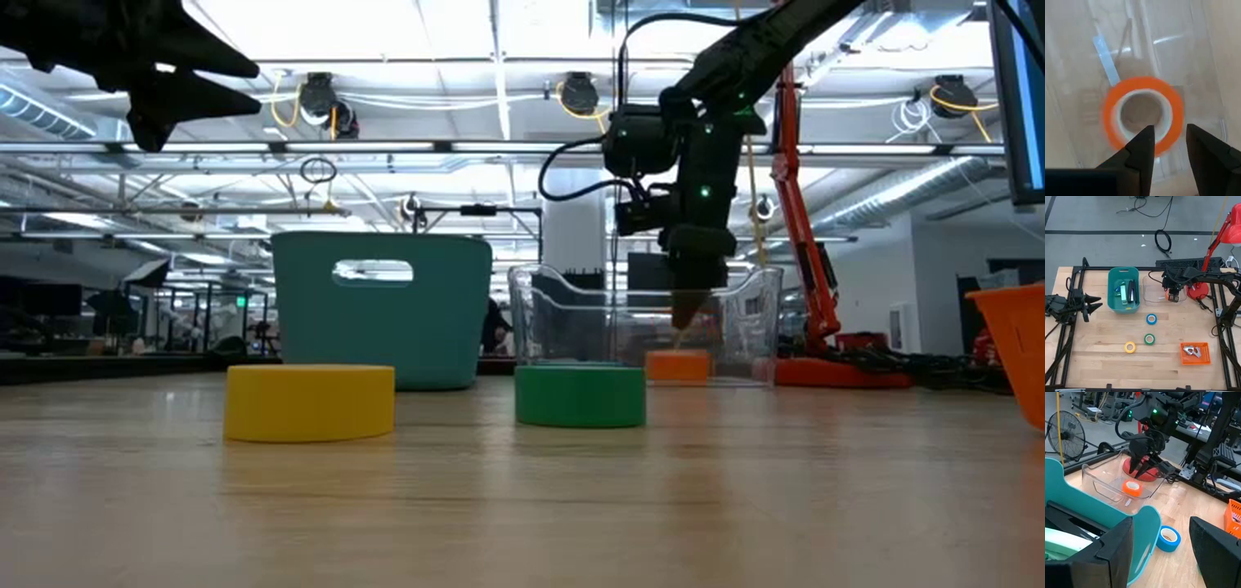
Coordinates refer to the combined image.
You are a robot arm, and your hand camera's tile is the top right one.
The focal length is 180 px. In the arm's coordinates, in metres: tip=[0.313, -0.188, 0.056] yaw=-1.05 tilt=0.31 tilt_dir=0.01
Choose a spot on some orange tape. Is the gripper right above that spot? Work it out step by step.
Orange tape: at (1142, 114)
Going straight down, the gripper lands at: (1154, 115)
Error right in the image ≈ -0.011 m
Error up in the image ≈ 0.001 m
Image right, in the arm's axes = (cos(yaw), sin(yaw)) = (cos(-1.05), sin(-1.05)) = (0.498, -0.867)
Image up, in the arm's axes = (-sin(yaw), cos(yaw)) = (0.867, 0.498)
Move = error right × image right + error up × image up = -0.011 × (0.498, -0.867) + 0.001 × (0.867, 0.498) = (-0.005, 0.010) m
New position = tip + move = (0.313, -0.188) + (-0.005, 0.010) = (0.308, -0.178) m
Length of the move = √((-0.005)² + 0.010²) = 0.011 m
Lined up (within 0.02 m)? 0.011 < 0.02, so yes
